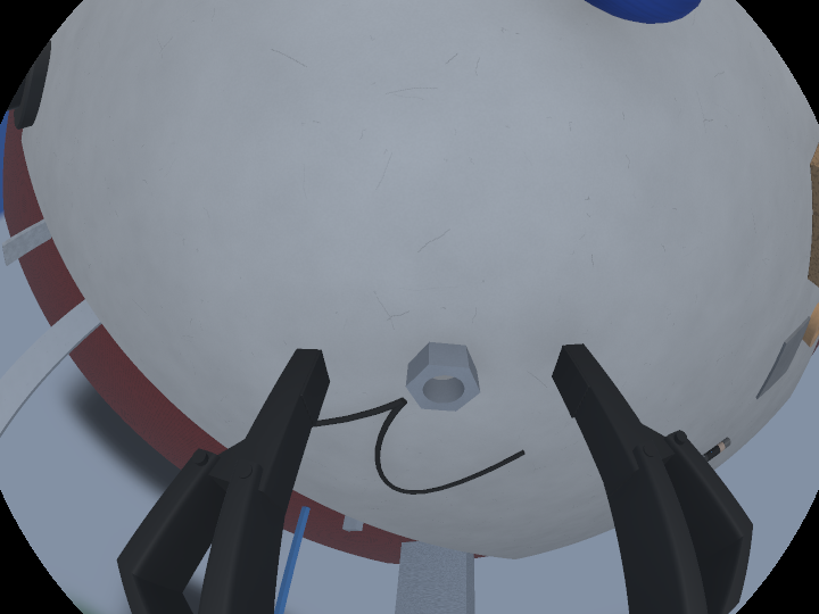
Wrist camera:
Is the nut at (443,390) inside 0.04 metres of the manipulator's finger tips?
yes

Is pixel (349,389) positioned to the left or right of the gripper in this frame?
left

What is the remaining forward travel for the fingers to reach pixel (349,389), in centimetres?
about 1.6 centimetres

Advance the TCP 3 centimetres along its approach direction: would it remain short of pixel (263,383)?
no

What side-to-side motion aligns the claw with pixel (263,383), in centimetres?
9.3 centimetres to the left

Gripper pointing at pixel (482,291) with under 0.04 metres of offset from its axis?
yes

